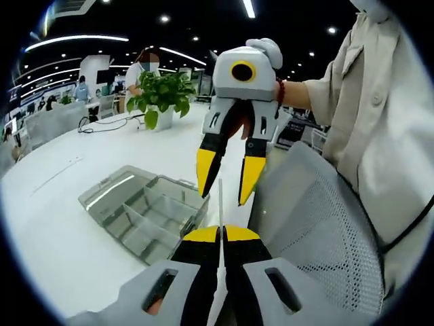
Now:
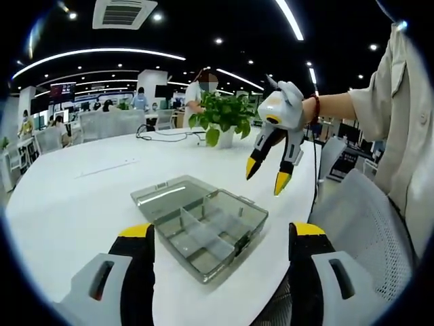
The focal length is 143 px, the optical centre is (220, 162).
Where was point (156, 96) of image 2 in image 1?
[97, 82]
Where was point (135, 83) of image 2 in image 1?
[77, 72]
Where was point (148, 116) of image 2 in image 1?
[91, 105]
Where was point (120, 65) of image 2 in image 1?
[63, 55]
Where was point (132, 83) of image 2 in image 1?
[74, 73]
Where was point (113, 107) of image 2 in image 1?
[56, 103]
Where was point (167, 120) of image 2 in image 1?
[109, 106]
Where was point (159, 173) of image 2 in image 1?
[102, 168]
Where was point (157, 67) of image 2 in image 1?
[100, 51]
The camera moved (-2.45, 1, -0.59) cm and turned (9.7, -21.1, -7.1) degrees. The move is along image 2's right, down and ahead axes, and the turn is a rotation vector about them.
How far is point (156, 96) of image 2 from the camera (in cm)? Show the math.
In image 1: (97, 82)
Lens distortion: too large to triangulate
Depth by eye: about 329.6 cm
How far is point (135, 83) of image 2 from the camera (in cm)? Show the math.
In image 1: (77, 72)
Lens distortion: too large to triangulate
Depth by eye: about 458.6 cm
